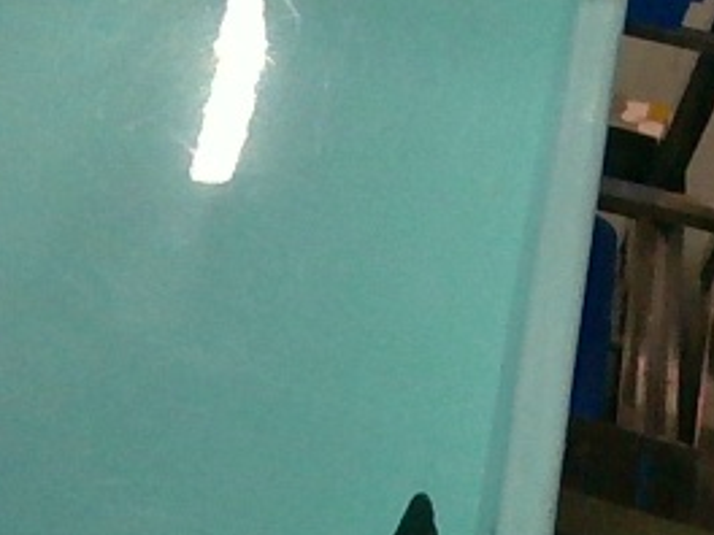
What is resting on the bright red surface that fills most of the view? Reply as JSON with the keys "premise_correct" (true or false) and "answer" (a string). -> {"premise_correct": false, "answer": "The surface filling most of the view is not red; it is a light teal, and nothing is clearly seen resting on it."}
depth from camera for the surface at (274, 255)
Give it in centimetres. Number only. -> 19.4
What depth would a depth sensor at the camera report for the point at pixel (22, 285), in centimetres? Number only. -> 20.2
Say the depth of the surface at (458, 174). Give it in centimetres. Number only. -> 19.1
What's the depth to the surface at (517, 98), in centimetres? Number only. -> 19.3
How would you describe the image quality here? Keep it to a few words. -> Grainy and slightly blurry, with bright glare
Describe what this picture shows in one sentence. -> A glossy teal surface with a lighter raised edge and a bright light reflection fills most of the view, with a dark pointed tip at the bottom and a cluttered area of dark bars and blue objects on the right.
